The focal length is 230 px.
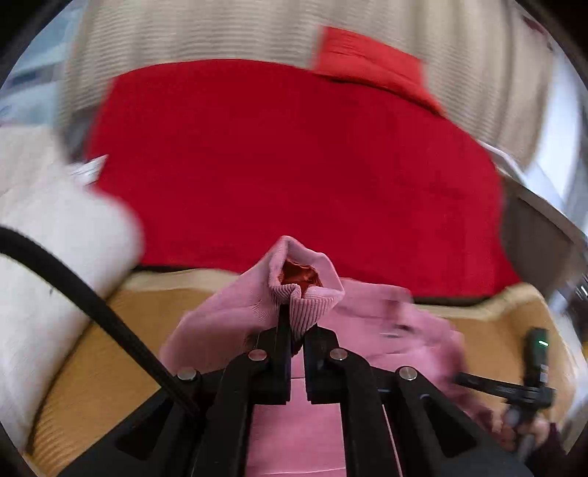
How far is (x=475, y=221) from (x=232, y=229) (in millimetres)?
699

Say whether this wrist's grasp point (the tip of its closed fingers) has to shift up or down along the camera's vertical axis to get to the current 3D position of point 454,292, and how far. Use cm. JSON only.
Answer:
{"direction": "down", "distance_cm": 8.1}

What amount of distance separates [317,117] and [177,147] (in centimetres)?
33.6

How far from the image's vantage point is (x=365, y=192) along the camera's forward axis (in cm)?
48.9

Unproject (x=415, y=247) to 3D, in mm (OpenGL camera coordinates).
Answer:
(302, 9, -497)

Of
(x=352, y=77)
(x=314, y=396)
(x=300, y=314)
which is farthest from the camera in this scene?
(x=352, y=77)

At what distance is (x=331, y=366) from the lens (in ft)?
0.253

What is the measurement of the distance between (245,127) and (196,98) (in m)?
0.167

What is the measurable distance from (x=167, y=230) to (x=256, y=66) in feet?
1.573

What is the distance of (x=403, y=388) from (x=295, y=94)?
0.591 metres

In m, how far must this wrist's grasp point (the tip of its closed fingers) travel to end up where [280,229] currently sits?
0.333

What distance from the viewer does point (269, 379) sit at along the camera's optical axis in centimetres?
7.2

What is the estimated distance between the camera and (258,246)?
17.37 inches

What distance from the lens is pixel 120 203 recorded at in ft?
1.276

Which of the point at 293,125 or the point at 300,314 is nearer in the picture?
the point at 300,314

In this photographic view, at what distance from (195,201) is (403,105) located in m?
0.595

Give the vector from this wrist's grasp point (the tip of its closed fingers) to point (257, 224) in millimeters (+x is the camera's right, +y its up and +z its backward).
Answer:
(-70, 88, -315)

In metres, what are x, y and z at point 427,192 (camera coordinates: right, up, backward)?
(0.356, 0.154, -0.504)

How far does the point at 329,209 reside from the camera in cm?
47.6

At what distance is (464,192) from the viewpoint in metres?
0.518

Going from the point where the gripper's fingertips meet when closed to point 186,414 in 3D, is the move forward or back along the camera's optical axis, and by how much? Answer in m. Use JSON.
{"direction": "back", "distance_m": 0.081}

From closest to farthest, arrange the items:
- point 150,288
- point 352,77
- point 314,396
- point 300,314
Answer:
point 314,396 → point 300,314 → point 150,288 → point 352,77

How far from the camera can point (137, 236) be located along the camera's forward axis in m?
0.360

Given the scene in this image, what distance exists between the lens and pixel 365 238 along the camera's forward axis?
1.589 ft

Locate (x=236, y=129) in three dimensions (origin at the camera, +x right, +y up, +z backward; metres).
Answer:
(-0.126, 0.275, -0.446)

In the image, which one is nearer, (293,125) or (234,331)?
(234,331)

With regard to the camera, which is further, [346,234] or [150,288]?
[346,234]
